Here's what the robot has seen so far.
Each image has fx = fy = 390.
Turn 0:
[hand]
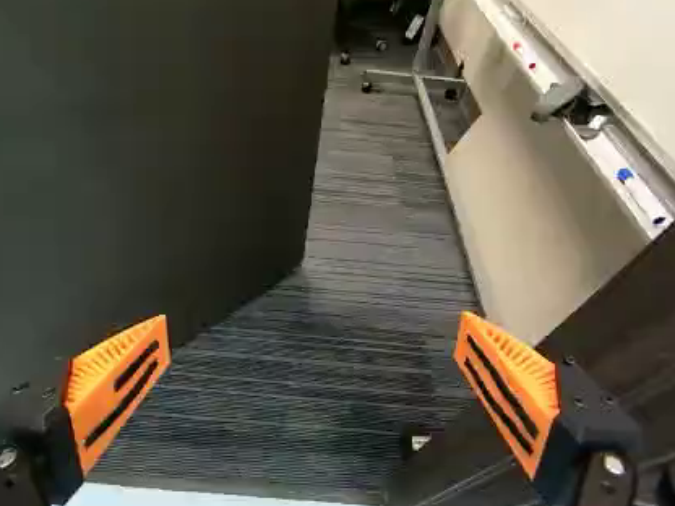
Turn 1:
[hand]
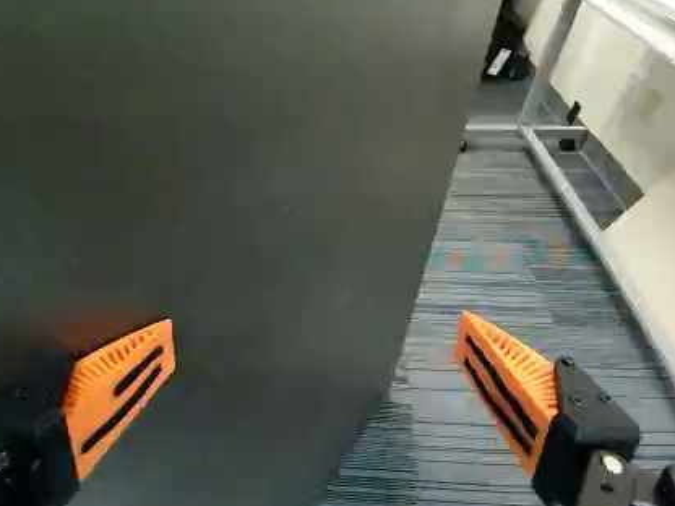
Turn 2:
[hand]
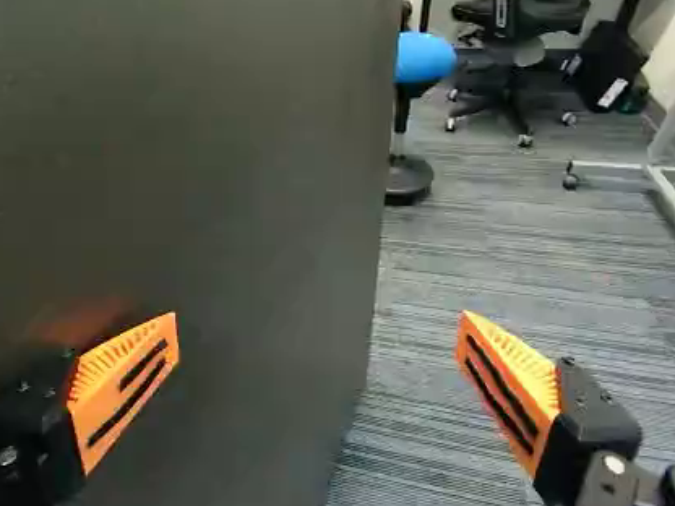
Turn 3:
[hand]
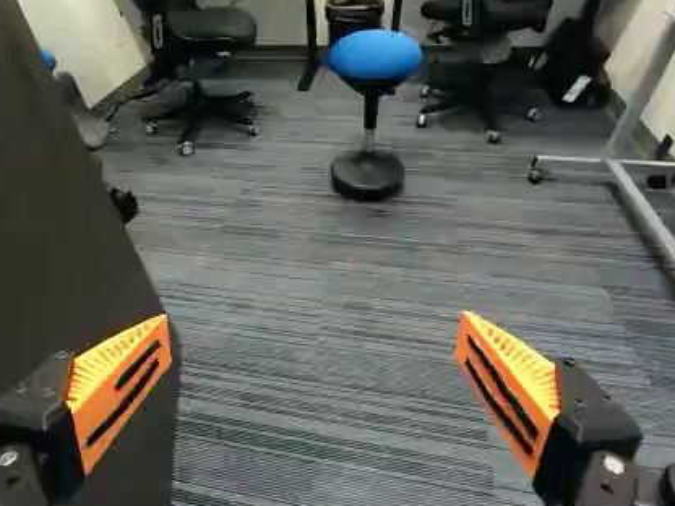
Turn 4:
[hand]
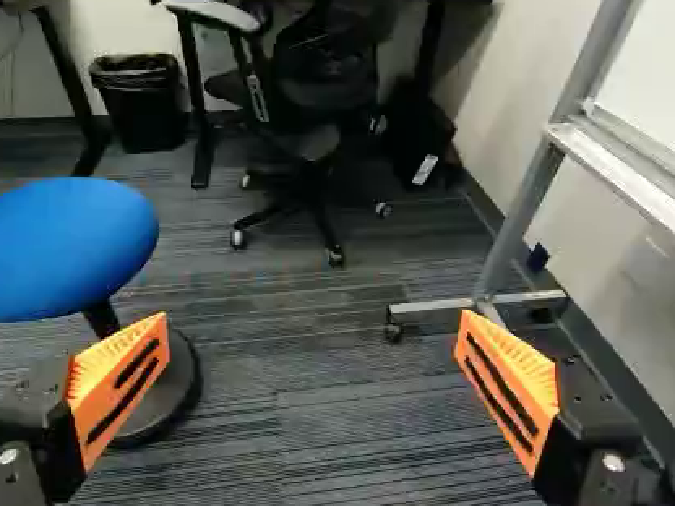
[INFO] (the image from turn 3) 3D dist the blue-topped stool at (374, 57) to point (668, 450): 133 cm
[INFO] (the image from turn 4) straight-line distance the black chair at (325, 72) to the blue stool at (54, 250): 84 cm
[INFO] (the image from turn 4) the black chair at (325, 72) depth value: 108 cm
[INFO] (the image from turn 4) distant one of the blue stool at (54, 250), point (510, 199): point (510, 199)
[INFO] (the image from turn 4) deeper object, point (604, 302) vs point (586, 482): point (604, 302)
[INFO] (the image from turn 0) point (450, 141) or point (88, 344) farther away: point (450, 141)
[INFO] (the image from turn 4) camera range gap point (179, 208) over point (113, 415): 143 cm
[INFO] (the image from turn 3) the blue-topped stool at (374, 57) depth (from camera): 126 cm
